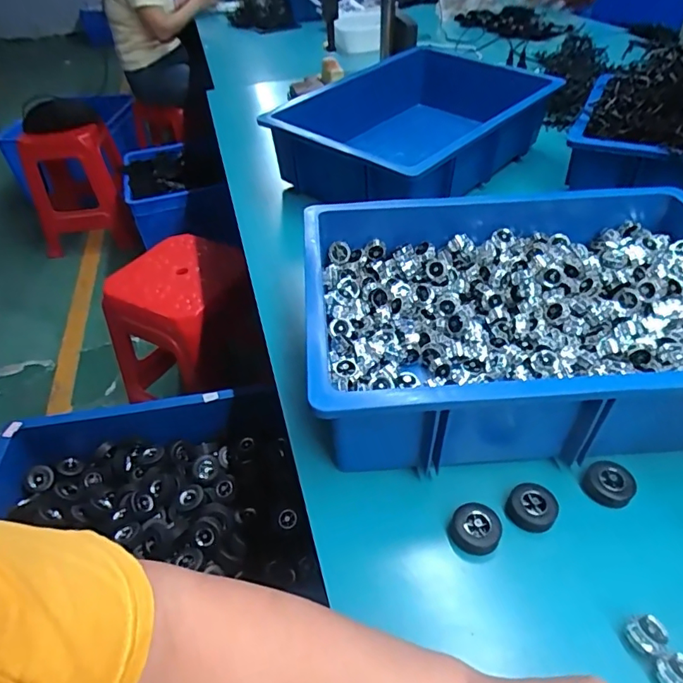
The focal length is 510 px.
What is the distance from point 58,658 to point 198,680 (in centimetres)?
8.1

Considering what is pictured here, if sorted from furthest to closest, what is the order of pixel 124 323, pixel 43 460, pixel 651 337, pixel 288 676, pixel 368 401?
pixel 124 323
pixel 43 460
pixel 651 337
pixel 368 401
pixel 288 676

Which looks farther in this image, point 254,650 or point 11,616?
point 254,650

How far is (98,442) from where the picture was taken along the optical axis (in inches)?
29.15

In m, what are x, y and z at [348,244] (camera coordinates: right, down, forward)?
(0.008, -0.121, 0.630)

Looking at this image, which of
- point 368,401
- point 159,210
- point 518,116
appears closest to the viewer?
point 368,401

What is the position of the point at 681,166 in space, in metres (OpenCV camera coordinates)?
(0.479, -0.247, 0.714)

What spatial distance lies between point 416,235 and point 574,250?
0.188m

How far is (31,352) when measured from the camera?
7.972 ft

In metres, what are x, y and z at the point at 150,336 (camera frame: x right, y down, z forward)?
(-0.457, -0.013, 1.211)

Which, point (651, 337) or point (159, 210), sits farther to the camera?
point (159, 210)

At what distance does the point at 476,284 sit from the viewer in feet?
1.992

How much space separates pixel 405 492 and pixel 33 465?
1.900ft

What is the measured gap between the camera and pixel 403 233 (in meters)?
0.641

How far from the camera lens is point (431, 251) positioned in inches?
24.23

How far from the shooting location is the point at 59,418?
29.15 inches

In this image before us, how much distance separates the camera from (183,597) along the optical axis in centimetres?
30.3

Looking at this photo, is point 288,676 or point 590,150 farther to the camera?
point 590,150

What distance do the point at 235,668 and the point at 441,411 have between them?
207mm

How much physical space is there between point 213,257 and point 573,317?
990 millimetres

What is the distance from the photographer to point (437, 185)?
2.466 ft

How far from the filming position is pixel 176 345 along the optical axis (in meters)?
1.157

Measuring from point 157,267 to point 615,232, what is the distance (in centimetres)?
104.8
